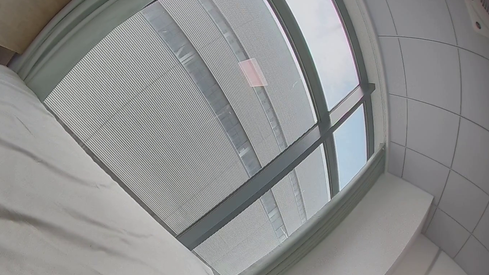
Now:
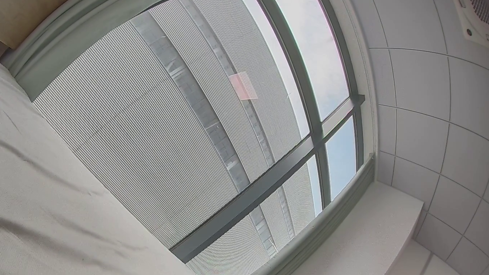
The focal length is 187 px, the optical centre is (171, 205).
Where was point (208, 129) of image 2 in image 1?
[220, 116]
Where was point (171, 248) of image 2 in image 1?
[180, 234]
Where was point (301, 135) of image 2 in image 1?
[312, 122]
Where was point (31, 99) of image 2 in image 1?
[41, 99]
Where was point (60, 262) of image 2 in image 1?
[72, 247]
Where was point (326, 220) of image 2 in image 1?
[335, 209]
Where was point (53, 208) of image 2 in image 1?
[66, 201]
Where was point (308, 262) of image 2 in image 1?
[318, 250]
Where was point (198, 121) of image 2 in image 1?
[207, 109]
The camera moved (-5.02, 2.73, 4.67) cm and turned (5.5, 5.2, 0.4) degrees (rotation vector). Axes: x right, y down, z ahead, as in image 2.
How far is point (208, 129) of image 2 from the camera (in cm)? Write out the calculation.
In image 1: (220, 116)
Lens distortion: too large to triangulate
Depth by eye: about 111.5 cm
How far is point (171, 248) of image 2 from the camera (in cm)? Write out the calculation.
In image 1: (180, 234)
Lens distortion: small
Without the rotation = (180, 234) rotated by (-5.5, -5.2, -0.4) degrees = (163, 253)
Disparity in x = 163 - 171 = -8 px, too small to triangulate
Depth by eye: about 141.3 cm
